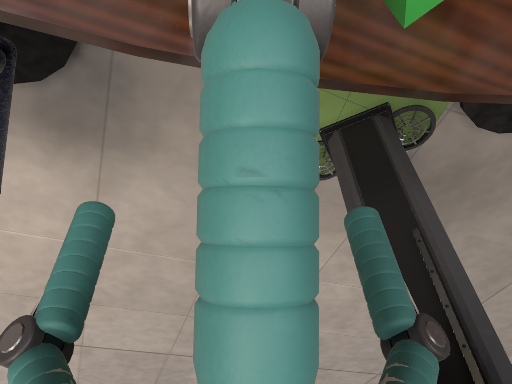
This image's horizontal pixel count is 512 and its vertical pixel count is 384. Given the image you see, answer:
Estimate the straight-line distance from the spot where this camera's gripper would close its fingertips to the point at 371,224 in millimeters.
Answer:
56

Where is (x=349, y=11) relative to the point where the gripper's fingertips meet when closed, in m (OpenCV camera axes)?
(0.072, -0.113, 0.143)

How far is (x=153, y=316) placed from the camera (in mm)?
2064

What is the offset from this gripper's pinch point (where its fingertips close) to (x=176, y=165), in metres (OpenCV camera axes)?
(-0.263, -0.077, 1.205)

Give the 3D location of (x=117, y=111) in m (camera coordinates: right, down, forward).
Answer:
(-0.414, -0.241, 1.175)

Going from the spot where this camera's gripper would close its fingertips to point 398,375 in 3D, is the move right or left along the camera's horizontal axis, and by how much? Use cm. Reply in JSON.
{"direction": "right", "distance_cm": 4.4}

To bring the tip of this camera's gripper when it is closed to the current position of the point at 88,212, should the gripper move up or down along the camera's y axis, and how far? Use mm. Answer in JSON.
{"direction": "down", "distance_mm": 20}

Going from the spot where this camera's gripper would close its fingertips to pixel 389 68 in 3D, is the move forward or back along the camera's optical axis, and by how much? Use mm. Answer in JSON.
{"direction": "forward", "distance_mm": 176}

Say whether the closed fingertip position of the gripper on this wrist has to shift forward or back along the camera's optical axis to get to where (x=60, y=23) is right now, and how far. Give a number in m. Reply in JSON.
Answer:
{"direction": "forward", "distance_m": 0.144}

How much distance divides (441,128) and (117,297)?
1.600 m

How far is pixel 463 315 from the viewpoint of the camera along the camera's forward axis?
564 mm

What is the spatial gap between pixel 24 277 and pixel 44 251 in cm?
24.3

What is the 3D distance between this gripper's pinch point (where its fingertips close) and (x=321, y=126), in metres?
0.853

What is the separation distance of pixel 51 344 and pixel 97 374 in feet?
9.497

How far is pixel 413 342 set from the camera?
0.115 meters

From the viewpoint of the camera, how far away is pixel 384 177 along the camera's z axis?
2.584 ft

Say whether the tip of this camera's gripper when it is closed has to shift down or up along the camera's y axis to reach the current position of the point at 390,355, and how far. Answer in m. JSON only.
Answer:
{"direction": "down", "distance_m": 0.061}

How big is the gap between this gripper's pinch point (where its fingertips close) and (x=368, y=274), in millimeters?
60

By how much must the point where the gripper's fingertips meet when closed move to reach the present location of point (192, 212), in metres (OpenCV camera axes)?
(-0.237, 0.091, 1.376)

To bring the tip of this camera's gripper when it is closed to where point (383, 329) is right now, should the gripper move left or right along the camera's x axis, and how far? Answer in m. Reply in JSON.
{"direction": "right", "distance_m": 0.045}
